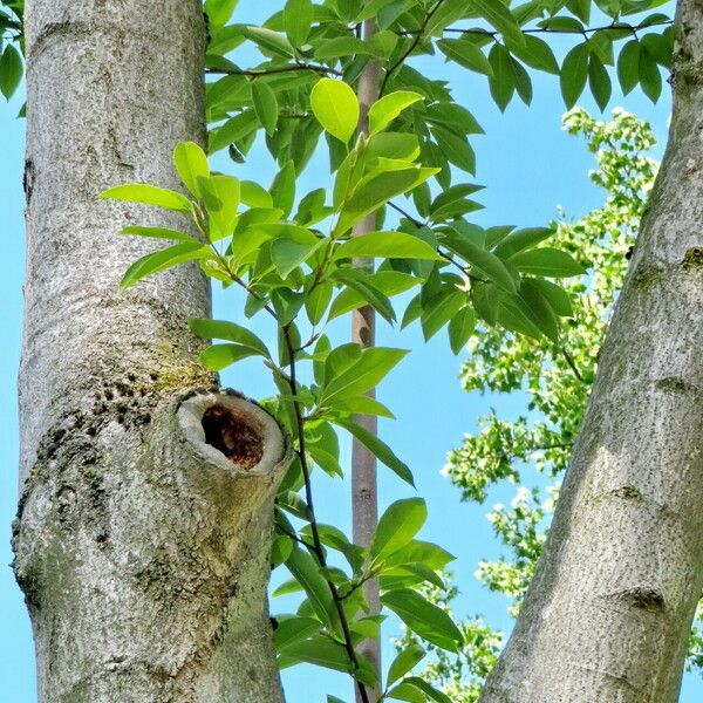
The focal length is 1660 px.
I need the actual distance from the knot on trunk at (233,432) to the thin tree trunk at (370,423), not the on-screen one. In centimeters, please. Roughly 36.0 centimeters.
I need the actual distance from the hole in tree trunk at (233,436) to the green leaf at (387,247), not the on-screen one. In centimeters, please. Roughly 22.4 centimeters.
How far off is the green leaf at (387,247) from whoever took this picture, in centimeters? It's 152.1 centimeters away.
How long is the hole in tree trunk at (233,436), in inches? 2.7 inches end to end.
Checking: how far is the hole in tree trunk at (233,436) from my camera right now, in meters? 1.528 meters.
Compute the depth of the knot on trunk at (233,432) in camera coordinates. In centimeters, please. That's 152.8 centimeters.
